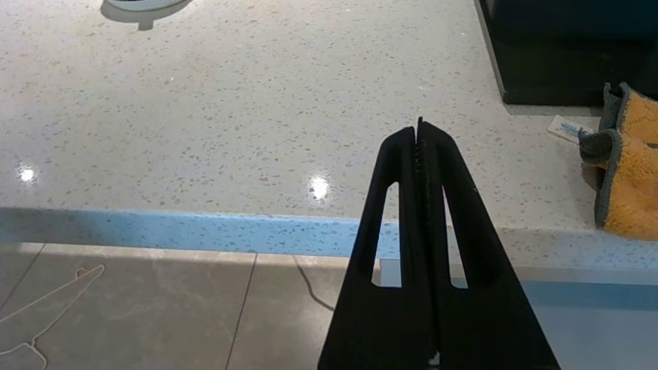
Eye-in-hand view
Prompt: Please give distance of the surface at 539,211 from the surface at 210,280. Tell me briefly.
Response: The Euclidean distance from the surface at 539,211 to the surface at 210,280 measures 1113mm.

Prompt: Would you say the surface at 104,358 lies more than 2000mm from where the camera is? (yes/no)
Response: No

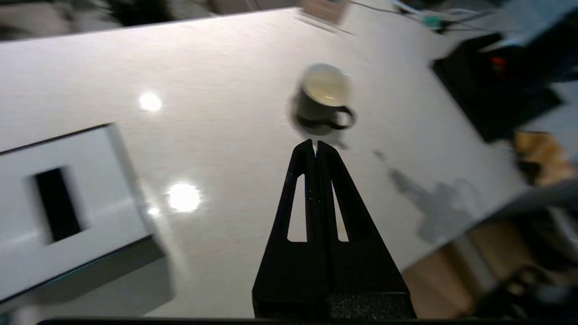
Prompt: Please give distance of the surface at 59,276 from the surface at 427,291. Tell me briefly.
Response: The Euclidean distance from the surface at 59,276 to the surface at 427,291 measures 1450mm.

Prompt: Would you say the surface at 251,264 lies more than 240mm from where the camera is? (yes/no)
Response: Yes

